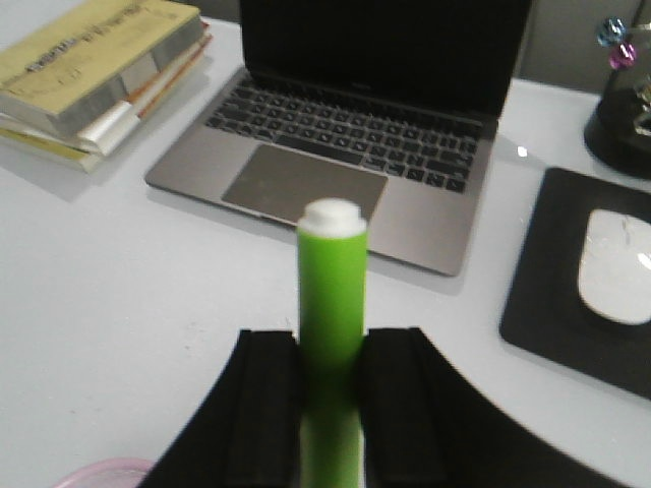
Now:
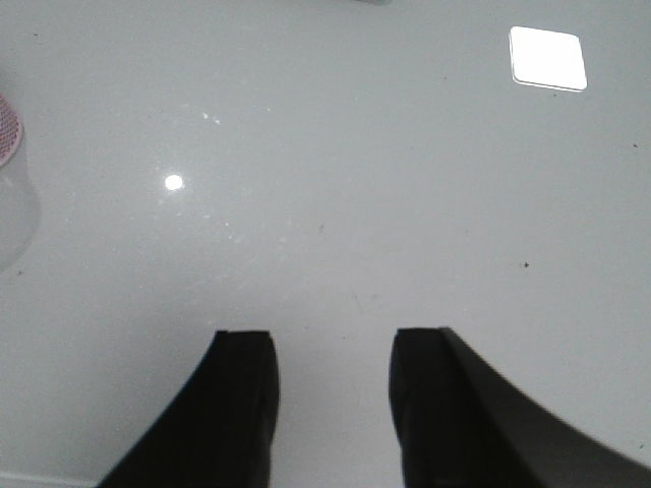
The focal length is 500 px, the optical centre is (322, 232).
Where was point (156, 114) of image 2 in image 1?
out of view
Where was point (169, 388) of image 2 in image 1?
out of view
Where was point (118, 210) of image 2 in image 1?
out of view
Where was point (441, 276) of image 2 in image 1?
out of view
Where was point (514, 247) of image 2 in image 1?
out of view
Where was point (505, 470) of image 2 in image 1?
on the gripper
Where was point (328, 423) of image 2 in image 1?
out of view
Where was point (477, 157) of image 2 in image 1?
out of view
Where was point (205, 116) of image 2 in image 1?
out of view
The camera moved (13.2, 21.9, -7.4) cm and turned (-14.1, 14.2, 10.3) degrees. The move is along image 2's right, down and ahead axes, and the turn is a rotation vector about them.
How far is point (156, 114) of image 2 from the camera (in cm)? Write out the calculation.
In image 1: out of view, so can't triangulate
Estimated depth ≈ 39.5 cm
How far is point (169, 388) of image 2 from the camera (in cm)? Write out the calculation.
In image 1: out of view, so can't triangulate
Estimated depth ≈ 30.5 cm
